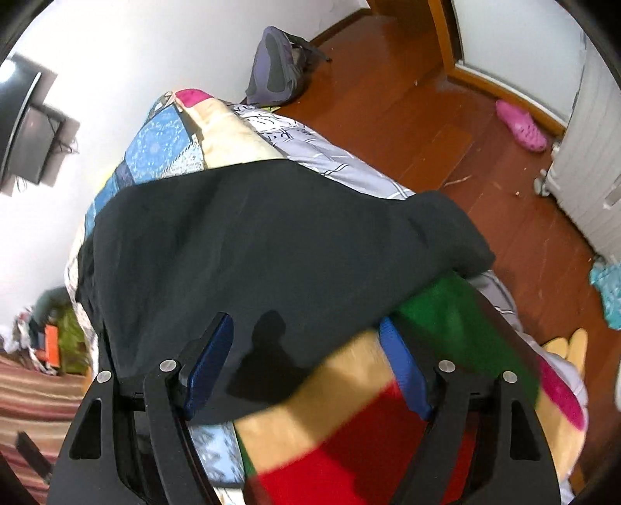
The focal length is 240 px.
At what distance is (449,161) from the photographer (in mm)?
606

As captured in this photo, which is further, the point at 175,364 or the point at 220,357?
the point at 220,357

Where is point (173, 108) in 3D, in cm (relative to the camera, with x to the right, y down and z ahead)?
(-33.2, -37.9, 46.1)

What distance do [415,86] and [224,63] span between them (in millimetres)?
1002

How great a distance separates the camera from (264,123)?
1.618 ft

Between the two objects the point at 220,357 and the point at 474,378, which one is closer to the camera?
the point at 474,378

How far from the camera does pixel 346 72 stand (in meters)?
0.932

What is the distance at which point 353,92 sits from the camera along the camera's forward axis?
34.35 inches

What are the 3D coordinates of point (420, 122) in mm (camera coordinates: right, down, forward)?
(419, -480, 682)

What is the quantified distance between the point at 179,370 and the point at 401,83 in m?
1.136

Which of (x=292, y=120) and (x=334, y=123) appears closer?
(x=292, y=120)

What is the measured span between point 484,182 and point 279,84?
3.221 ft

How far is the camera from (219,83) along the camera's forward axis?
103.4 centimetres

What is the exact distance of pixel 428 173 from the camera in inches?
25.11

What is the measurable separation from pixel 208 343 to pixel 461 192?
0.735 meters

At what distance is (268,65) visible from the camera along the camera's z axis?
2.857ft

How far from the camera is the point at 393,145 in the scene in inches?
28.26
